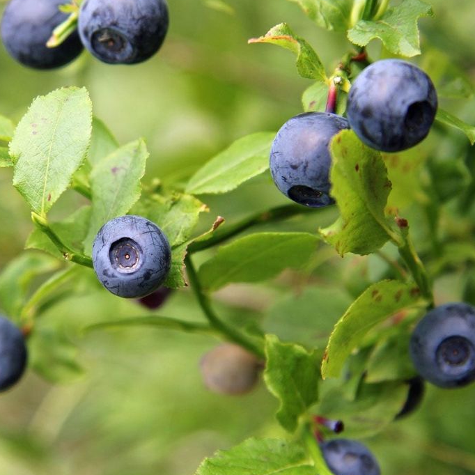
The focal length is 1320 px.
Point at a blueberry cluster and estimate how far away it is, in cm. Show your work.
Location: (371, 118)
Opposite edges: (273, 179), (430, 81)
Span in pixels = sqrt((430 - 273)**2 + (179 - 81)**2) = 185 px
True span ~ 1.5 cm
Distance from the camera = focal length * true span / span in pixels = 1320 * 1.5 / 185 = 10.7 cm
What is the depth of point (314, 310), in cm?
13.3
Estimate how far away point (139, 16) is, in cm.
12.1
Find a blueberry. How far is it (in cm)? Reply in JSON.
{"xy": [305, 157], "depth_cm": 10.7}
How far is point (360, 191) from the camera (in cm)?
10.8
